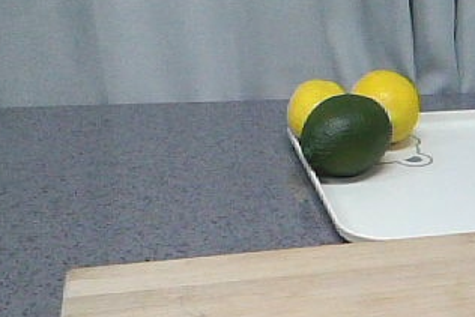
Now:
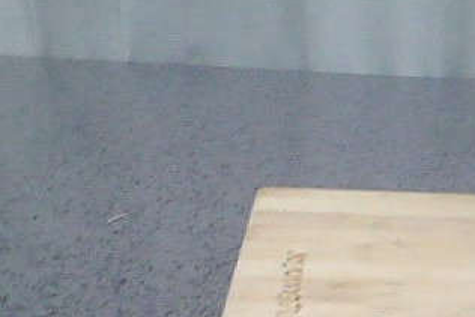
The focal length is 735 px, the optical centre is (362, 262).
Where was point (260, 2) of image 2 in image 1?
[48, 41]
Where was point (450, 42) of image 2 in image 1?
[244, 67]
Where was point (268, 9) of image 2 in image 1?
[57, 48]
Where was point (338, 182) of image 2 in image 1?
[147, 243]
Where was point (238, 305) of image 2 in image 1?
out of view
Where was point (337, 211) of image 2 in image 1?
[145, 288]
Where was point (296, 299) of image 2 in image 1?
out of view
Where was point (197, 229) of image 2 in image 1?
out of view
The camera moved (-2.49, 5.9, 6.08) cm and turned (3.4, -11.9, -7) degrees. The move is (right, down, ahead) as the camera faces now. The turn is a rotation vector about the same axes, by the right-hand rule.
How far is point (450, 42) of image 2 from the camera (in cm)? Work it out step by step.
Same point in image 1: (244, 67)
Lens distortion: small
With the camera's turn undone = (244, 67) rotated by (-3.4, 11.9, 7) degrees = (419, 111)
Parallax in y = 111 - 42 = 69 px
Pixels from centre = 111 - 262 = -151 px
Depth = (focal length * move down - pixels from centre * move ahead) / parallax = (735 * 5.9 - (-151) * 6.08) / 69 = (4336.5 - (-918.08)) / 69 = 5254.58 / 69 = 76.2 cm
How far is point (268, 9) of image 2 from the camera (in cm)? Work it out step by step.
Same point in image 1: (57, 48)
Lens distortion: small
With the camera's turn undone = (57, 48) rotated by (-3.4, 11.9, 7) degrees = (250, 81)
Parallax in y = 81 - 9 = 72 px
Pixels from centre = 81 - 262 = -181 px
Depth = (focal length * move down - pixels from centre * move ahead) / parallax = (735 * 5.9 - (-181) * 6.08) / 72 = (4336.5 - (-1100.48)) / 72 = 5436.98 / 72 = 75.5 cm
